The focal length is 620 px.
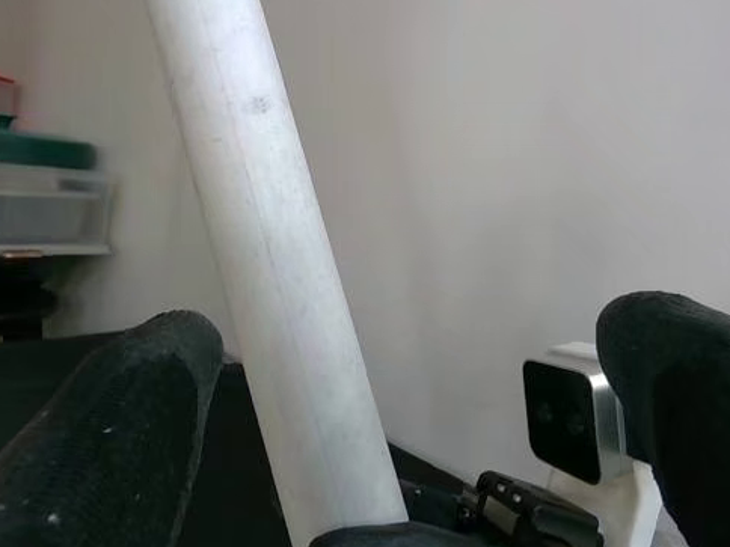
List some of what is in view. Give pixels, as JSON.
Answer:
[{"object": "leg", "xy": [263, 222]}]

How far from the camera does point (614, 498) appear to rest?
216mm

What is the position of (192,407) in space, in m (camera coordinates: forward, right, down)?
(0.084, -0.023, 0.018)

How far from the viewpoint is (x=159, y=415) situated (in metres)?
0.076

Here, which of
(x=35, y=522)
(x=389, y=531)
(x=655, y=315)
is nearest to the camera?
(x=35, y=522)

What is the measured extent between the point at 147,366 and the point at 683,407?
69 mm

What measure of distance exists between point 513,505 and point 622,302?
0.140m

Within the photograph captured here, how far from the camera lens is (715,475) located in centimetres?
7.2

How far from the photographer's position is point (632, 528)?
21.0 centimetres

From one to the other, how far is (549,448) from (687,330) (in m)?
0.164

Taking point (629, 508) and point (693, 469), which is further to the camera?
point (629, 508)

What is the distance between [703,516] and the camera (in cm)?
7.6

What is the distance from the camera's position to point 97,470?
0.213 ft

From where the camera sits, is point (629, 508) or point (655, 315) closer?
point (655, 315)

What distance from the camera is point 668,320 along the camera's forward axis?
86mm

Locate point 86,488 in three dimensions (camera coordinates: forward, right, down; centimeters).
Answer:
(6.3, -2.8, 2.2)

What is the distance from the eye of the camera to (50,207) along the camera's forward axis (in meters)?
1.067

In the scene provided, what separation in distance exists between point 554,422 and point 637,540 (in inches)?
1.81
